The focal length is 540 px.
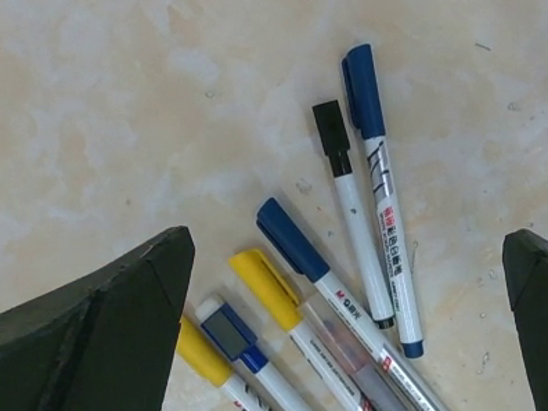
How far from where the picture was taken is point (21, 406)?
0.261 ft

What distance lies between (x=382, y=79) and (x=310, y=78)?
0.110ft

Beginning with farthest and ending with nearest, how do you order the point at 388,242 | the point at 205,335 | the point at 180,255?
the point at 205,335, the point at 388,242, the point at 180,255

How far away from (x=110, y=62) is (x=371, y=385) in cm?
19.2

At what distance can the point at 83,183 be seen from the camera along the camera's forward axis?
0.268 m

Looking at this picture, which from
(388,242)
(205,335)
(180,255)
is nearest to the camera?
(180,255)

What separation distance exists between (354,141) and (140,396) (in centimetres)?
15.8

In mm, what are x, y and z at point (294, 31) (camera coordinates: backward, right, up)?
(-250, 9, 82)

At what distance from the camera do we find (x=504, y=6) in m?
0.234

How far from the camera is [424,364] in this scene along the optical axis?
0.246 m

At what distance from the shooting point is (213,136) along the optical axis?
0.258 metres

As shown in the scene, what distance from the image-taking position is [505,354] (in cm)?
23.9

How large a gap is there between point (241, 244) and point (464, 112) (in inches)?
4.72

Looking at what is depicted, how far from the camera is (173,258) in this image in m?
0.140

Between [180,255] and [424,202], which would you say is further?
[424,202]

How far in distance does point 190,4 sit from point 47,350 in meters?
0.208

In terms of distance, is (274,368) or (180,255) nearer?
(180,255)

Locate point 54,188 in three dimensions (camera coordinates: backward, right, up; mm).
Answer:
(-270, -103, 8)

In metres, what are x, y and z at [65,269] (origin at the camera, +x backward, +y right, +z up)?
(-0.271, -0.097, -0.029)

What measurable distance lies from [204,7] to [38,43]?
0.082 metres

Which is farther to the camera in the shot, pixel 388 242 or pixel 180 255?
pixel 388 242

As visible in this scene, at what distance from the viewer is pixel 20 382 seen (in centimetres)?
7.9

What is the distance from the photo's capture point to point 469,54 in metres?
0.237
